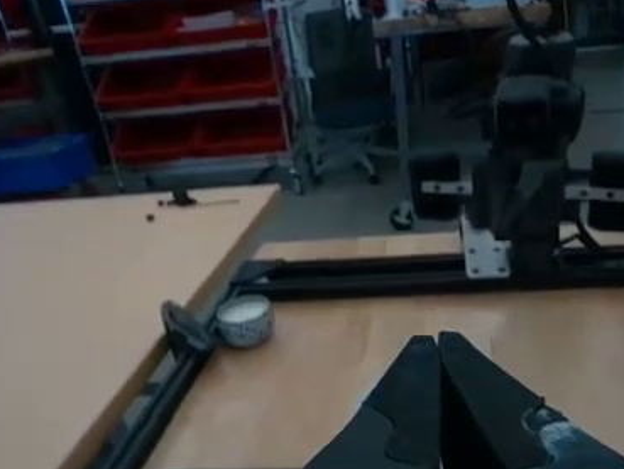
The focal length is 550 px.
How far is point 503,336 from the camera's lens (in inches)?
21.17

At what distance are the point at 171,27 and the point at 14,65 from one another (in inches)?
39.28

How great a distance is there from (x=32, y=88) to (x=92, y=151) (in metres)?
0.699

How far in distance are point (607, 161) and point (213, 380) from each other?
411mm

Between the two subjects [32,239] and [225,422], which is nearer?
[225,422]

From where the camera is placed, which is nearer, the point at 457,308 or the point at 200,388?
the point at 200,388

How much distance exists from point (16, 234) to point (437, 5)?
6.689 ft

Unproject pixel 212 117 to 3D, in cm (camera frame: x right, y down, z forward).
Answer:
(-57.4, -68.5, 339.3)

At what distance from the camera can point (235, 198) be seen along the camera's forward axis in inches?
41.80

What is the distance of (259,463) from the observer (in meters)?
0.437

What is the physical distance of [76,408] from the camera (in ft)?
1.771

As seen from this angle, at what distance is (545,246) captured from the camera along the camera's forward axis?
0.597 m

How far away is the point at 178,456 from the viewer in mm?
462

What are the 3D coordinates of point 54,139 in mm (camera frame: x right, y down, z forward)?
(-1346, -496, 3141)

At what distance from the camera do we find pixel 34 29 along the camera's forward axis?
11.859ft

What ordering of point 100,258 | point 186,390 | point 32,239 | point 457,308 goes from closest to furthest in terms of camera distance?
point 186,390 < point 457,308 < point 100,258 < point 32,239

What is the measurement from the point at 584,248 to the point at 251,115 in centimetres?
288.6

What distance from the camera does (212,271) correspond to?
2.553 ft

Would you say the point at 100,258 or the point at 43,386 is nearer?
the point at 43,386

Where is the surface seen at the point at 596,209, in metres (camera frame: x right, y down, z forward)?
(0.229, -0.021, 0.416)

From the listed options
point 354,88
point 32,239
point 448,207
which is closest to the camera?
point 448,207

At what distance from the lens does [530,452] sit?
5.9 cm

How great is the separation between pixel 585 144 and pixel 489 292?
3.352 m
